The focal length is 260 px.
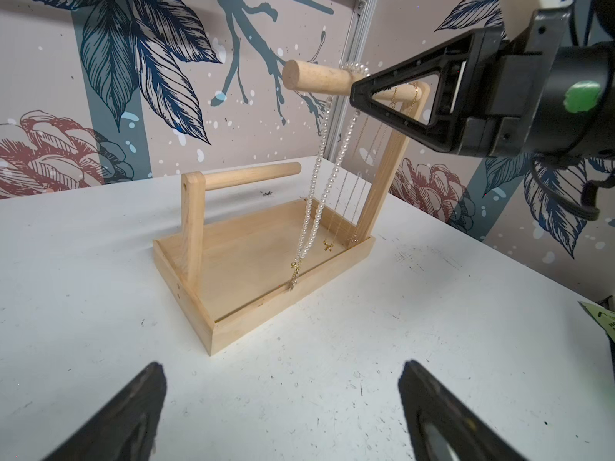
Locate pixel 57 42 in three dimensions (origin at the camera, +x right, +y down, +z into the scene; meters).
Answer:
(-0.366, -0.257, 0.337)

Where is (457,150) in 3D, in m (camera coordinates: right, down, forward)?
(0.089, -0.045, 0.166)

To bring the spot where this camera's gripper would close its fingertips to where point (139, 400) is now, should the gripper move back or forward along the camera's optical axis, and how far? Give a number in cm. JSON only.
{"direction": "back", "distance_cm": 2.1}

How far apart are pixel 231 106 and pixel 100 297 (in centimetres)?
47.5

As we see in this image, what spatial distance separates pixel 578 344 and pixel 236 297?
1.630ft

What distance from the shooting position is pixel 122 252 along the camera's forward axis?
32.4 centimetres

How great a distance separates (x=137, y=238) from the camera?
0.35 metres

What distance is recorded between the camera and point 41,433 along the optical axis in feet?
0.57

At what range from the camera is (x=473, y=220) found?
2.243ft

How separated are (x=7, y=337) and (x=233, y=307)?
0.683 feet

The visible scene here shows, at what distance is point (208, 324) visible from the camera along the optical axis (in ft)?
0.78

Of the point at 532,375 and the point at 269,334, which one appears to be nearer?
the point at 269,334

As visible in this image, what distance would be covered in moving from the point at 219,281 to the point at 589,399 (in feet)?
1.51

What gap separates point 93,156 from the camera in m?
0.43

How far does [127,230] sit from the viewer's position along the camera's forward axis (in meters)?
0.36

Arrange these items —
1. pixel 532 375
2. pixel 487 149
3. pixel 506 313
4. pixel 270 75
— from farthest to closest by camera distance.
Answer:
pixel 270 75, pixel 506 313, pixel 532 375, pixel 487 149

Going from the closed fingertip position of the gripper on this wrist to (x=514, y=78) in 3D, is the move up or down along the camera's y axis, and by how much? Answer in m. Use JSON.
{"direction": "up", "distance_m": 0.121}

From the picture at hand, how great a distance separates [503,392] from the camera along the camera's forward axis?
1.045 feet

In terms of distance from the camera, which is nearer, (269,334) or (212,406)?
(212,406)

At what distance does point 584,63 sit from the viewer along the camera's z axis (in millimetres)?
151

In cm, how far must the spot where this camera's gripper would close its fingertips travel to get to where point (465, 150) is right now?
15.3

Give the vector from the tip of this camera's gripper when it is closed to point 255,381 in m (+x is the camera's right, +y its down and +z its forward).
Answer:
(-0.041, 0.087, 0.152)

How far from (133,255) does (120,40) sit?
1.106 feet

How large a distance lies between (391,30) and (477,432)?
832mm

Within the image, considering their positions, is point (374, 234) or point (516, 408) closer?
point (516, 408)

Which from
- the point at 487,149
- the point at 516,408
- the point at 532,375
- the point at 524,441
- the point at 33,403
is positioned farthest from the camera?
the point at 532,375

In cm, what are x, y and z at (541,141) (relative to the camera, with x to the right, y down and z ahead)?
(13.7, -4.9, 16.8)
